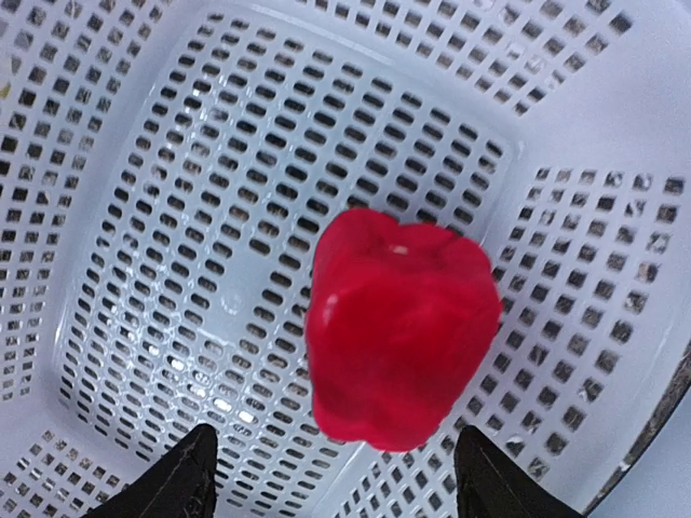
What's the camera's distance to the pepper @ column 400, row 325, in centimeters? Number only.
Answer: 10.5
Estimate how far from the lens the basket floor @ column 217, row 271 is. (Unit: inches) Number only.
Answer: 6.8
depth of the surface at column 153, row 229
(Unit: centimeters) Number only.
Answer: 16.9
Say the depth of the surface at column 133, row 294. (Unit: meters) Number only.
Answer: 0.173
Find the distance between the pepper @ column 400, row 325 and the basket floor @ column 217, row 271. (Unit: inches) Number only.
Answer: 4.0
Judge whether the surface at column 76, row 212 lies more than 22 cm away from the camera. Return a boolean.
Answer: false
